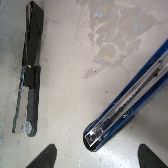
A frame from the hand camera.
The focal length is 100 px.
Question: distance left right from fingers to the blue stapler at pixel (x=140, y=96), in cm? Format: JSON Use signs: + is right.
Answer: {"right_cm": 4.3}

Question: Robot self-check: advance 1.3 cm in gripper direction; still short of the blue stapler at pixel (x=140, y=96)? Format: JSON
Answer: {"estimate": true}

